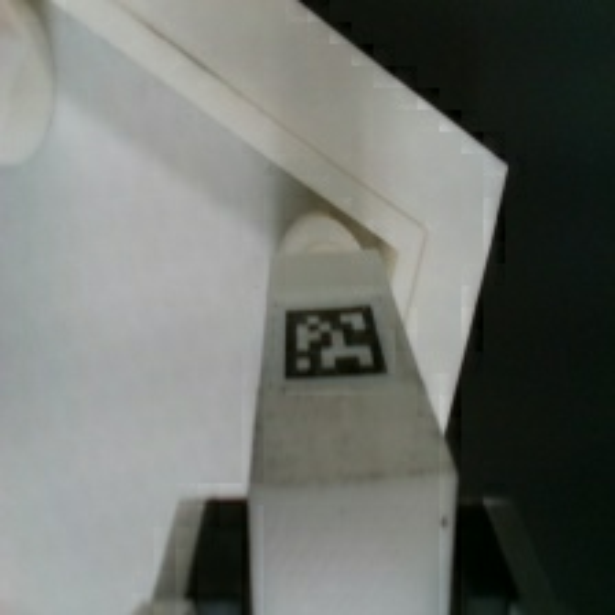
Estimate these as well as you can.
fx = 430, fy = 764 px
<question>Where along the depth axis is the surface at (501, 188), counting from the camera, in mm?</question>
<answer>approximately 144 mm</answer>
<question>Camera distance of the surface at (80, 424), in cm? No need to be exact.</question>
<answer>approximately 16 cm</answer>
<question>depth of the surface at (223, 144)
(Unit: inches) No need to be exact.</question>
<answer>approximately 6 in</answer>
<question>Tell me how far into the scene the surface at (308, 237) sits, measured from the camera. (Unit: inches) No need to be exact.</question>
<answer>approximately 5 in</answer>
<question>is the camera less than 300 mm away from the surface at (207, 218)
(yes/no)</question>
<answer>yes</answer>
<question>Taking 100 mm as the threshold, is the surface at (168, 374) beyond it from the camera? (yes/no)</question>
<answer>yes</answer>
